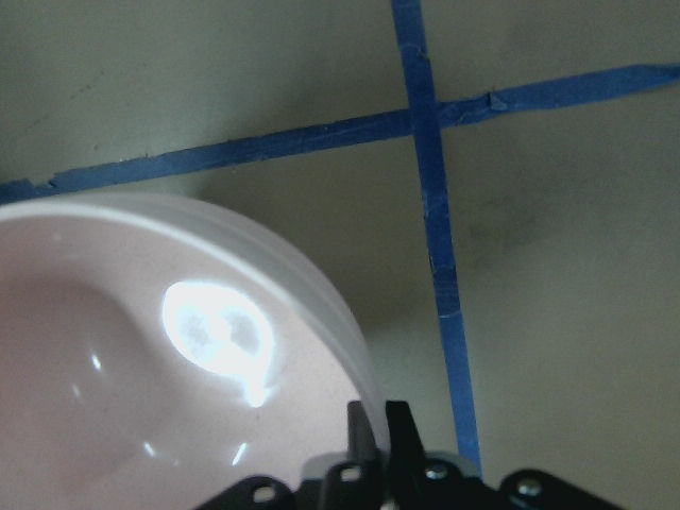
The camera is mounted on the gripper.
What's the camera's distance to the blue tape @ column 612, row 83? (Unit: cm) Roughly 16.5 cm.
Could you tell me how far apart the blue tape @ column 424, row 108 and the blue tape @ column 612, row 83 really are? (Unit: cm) Straight line: 6.3 cm.
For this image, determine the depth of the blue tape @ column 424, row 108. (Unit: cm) 18.2 cm.
